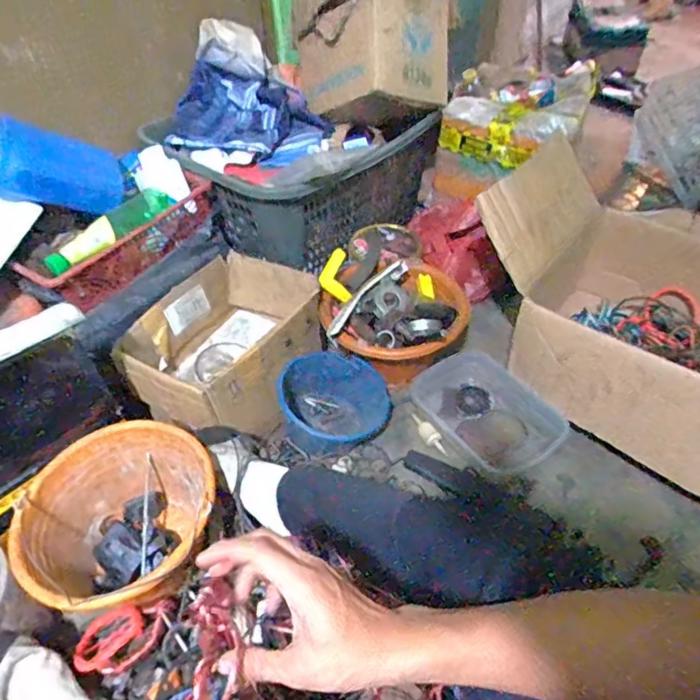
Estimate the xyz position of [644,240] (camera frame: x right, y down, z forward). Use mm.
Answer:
(585, -217, 1037)

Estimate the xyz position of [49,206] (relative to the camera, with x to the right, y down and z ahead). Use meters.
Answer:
(-0.485, -0.232, 0.842)

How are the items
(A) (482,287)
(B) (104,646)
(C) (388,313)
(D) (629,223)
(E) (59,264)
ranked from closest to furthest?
(B) (104,646), (E) (59,264), (C) (388,313), (D) (629,223), (A) (482,287)

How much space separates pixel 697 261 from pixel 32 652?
123.1 centimetres

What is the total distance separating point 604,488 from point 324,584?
640mm

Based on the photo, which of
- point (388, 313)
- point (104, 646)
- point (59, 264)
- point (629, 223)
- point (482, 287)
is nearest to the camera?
point (104, 646)

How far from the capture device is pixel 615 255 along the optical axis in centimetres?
109.3

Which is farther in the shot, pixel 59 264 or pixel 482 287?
pixel 482 287

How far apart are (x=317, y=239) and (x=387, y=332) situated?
0.25 meters

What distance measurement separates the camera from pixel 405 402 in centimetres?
96.0

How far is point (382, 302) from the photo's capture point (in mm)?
917

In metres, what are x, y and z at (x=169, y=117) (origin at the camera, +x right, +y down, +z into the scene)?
(-0.370, -0.476, 1.071)

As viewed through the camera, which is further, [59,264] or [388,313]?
[388,313]

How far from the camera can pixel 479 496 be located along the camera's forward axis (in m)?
0.83

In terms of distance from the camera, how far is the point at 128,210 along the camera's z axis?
910 mm

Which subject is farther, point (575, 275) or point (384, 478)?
point (575, 275)

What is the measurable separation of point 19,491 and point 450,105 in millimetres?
1012

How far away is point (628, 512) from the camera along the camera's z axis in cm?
81.5

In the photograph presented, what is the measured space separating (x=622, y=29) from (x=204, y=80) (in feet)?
5.83

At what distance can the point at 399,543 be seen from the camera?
2.592ft

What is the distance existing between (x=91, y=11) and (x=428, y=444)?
95.1cm

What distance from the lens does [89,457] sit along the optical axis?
2.502 ft

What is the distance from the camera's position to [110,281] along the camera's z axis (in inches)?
34.97
